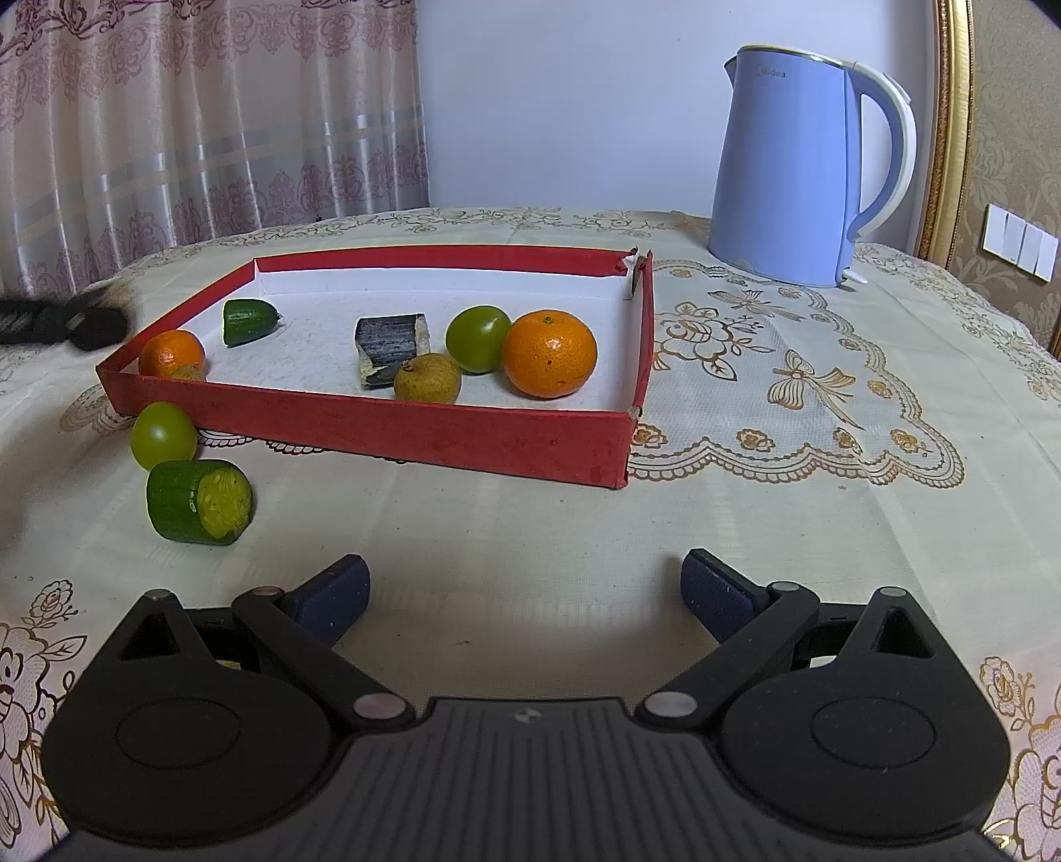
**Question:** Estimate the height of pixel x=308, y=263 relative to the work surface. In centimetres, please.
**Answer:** 2.6 centimeters

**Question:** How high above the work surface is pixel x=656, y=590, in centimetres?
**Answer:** 0.0 centimeters

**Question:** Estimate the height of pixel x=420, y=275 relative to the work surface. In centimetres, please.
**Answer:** 1.5 centimeters

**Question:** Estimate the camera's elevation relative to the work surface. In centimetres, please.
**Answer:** 13.0 centimeters

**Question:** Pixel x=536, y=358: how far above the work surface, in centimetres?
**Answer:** 2.7 centimeters

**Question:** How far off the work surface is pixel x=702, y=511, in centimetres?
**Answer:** 0.0 centimeters

